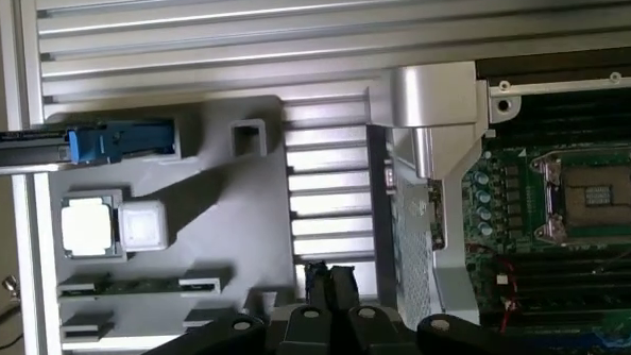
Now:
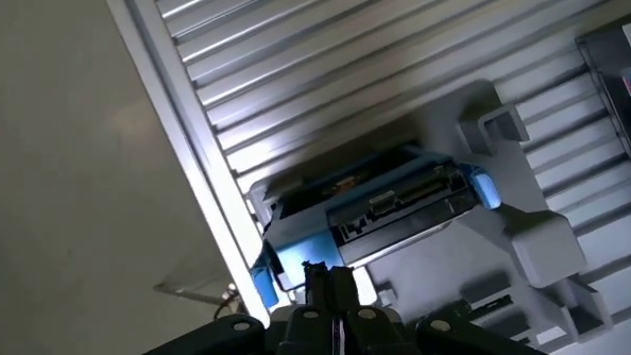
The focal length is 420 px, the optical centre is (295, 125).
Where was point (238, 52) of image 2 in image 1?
[84, 0]
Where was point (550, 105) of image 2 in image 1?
[325, 141]
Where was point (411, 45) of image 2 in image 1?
[226, 45]
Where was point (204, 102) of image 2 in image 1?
[42, 32]
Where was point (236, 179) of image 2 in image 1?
[44, 106]
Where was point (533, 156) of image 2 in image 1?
[294, 180]
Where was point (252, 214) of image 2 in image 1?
hidden
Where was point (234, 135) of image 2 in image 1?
[56, 68]
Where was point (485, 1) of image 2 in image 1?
[302, 30]
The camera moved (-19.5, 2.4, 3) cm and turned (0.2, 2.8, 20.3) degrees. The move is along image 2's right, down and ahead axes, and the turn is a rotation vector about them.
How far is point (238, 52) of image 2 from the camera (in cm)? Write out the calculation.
Match in image 1: (84, 0)
Lens distortion: small
Corrected for the turn = (84, 0) rotated by (-0.2, -2.8, -20.3) degrees = (27, 85)
Parallax in x = 27 - 238 = -211 px
Pixels from centre = 27 - 295 = -268 px
Depth = (focal length * move right - pixels from centre * move ahead) / parallax = (420 * (-19.5) - (-268) * 3) / (-211) = (-8190 - (-804)) / (-211) = -7386 / (-211) = 35.0 cm
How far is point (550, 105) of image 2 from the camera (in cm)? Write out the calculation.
Match in image 1: (325, 141)
Lens distortion: small
Corrected for the turn = (325, 141) rotated by (-0.2, -2.8, -20.3) degrees = (309, 135)
Parallax in x = 309 - 550 = -241 px
Pixels from centre = 309 - 295 = 14 px
Depth = (focal length * move right - pixels from centre * move ahead) / parallax = (420 * (-19.5) - 14 * 3) / (-241) = (-8190 - 42) / (-241) = -8232 / (-241) = 34.2 cm
